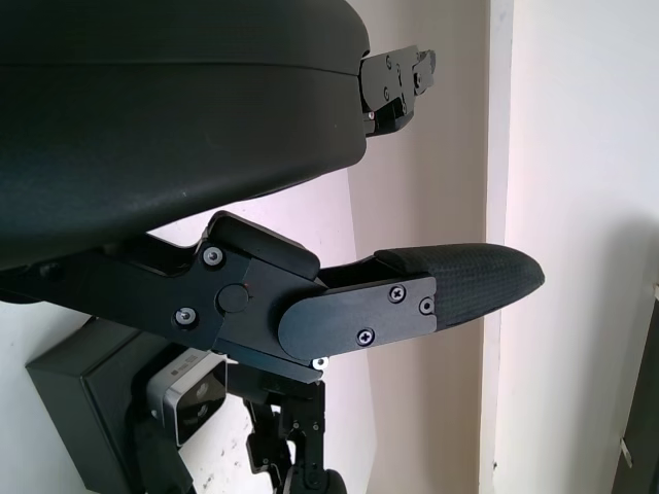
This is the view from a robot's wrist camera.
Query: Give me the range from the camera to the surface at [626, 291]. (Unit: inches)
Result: 18.3 in
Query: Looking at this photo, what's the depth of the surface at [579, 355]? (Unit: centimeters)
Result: 52.0 cm
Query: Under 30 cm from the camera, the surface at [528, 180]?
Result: no
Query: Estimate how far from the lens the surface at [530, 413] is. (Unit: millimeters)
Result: 583 mm
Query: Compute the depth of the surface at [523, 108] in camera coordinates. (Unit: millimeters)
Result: 420 mm
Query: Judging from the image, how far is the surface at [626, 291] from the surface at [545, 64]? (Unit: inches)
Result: 10.9 in
